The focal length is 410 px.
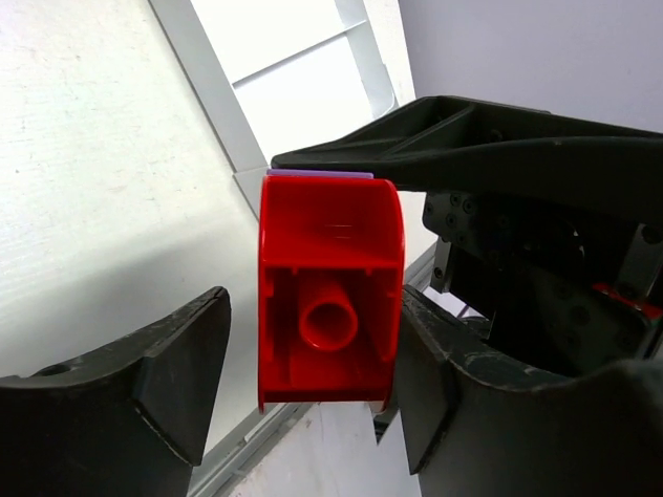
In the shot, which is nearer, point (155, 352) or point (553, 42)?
point (155, 352)

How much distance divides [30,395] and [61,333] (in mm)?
227

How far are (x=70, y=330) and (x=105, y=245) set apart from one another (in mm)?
55

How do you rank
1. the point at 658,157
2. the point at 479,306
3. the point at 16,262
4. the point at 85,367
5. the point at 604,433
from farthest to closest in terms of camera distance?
1. the point at 16,262
2. the point at 479,306
3. the point at 658,157
4. the point at 85,367
5. the point at 604,433

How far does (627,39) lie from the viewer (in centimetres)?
57.0

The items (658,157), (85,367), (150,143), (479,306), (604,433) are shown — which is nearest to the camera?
(604,433)

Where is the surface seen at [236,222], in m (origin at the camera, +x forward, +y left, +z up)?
(0.351, 0.081, 0.022)

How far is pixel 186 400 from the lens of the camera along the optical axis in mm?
101

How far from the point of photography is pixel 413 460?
0.103m

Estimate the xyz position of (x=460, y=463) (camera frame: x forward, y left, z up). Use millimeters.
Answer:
(73, -23, -38)

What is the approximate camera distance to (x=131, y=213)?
0.901 ft

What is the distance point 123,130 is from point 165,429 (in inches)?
9.54

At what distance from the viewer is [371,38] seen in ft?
1.613

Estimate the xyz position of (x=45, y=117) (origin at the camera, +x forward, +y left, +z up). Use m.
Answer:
(0.234, 0.166, 0.076)

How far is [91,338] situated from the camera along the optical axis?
0.250 metres

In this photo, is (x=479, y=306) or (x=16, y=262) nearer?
(x=479, y=306)

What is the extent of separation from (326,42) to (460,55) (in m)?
0.314

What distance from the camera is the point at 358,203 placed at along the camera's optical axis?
11.4 centimetres

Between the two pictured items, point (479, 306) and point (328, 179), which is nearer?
point (328, 179)

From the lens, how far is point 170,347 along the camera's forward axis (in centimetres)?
9.0

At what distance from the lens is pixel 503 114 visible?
0.487 ft

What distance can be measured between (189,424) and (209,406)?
17 mm

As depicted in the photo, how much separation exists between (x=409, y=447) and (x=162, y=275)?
233 mm
